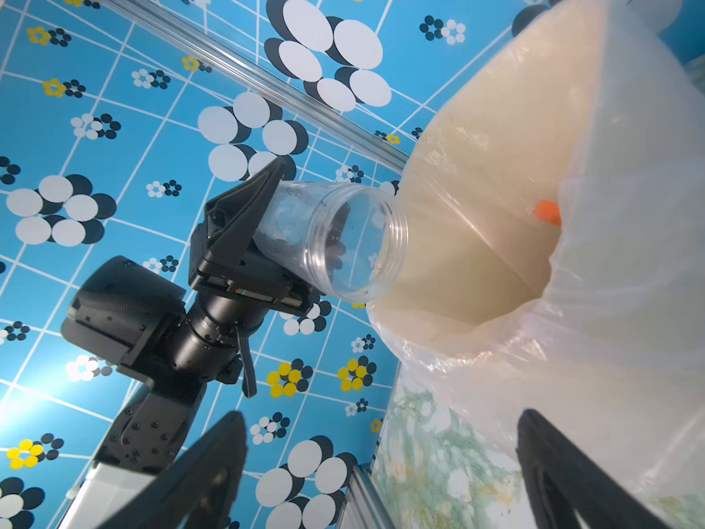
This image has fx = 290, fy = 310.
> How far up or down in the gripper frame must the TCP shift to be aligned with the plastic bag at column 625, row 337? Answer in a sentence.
The gripper's vertical error to the plastic bag at column 625, row 337, expressed in its own frame, is 0.020m up.
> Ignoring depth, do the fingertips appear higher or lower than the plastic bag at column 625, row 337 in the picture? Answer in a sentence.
The fingertips are lower in the picture.
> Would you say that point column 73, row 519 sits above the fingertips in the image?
No.
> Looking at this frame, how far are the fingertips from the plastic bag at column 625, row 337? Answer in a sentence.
Right now, the plastic bag is 0.090m from the gripper tips.
